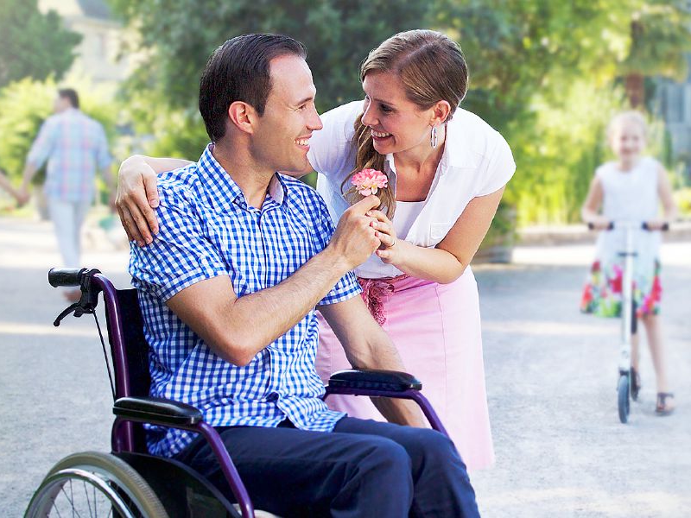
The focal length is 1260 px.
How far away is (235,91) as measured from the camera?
2.80m

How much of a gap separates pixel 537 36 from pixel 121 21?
4277mm

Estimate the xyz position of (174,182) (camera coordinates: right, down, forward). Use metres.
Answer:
(-0.38, -0.17, 2.84)

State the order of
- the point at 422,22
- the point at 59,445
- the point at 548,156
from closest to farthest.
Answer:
the point at 59,445
the point at 422,22
the point at 548,156

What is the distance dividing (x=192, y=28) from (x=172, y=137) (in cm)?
140

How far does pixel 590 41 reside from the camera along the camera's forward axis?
1304 cm

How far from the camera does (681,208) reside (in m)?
20.8

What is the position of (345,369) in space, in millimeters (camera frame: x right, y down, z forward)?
(-1, 296, 3397)

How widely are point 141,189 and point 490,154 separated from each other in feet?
3.50

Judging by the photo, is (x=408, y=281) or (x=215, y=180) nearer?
(x=215, y=180)

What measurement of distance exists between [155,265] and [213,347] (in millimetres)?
214

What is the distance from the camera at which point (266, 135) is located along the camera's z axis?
285 cm

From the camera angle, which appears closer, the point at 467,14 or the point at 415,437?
the point at 415,437

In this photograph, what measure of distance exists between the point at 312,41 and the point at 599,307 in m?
5.13

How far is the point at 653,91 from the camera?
32.2 meters

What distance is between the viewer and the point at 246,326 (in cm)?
261

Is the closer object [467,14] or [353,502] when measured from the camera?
[353,502]

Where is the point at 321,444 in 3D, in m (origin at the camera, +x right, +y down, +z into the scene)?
(-0.05, 0.38, 2.56)

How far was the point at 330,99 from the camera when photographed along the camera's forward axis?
10.8 meters

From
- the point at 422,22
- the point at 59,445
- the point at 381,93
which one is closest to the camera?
the point at 381,93

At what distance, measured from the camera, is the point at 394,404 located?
3.19m

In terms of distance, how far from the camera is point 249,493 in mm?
2604

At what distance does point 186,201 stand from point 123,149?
60.8 ft
